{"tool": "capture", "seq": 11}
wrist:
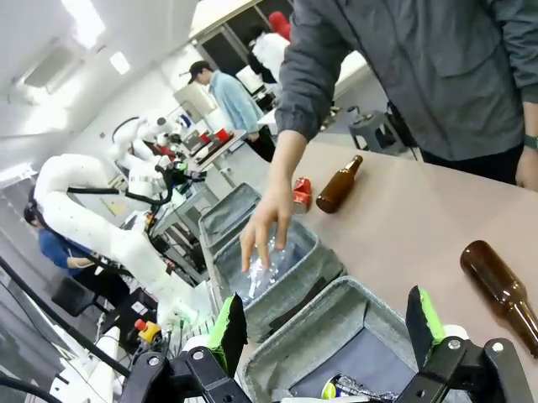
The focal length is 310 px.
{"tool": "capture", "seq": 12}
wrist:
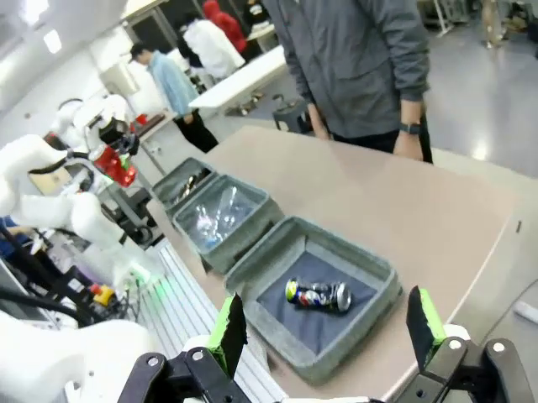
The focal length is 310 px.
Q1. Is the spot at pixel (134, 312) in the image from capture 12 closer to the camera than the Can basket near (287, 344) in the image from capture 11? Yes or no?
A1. no

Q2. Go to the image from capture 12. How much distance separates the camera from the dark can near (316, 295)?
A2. ~20.3 inches

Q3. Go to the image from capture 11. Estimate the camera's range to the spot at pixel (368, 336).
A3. ~16.0 inches

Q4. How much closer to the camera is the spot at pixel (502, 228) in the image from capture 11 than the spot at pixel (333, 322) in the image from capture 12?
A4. 5.2 inches

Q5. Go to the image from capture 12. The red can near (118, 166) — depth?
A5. ~26.5 inches

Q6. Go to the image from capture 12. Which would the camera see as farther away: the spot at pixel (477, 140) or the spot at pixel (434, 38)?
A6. the spot at pixel (434, 38)

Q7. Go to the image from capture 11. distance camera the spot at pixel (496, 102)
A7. ~16.1 inches

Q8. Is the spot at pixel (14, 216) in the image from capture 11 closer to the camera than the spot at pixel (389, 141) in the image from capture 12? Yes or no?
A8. no

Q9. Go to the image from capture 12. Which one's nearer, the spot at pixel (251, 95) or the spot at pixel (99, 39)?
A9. the spot at pixel (251, 95)

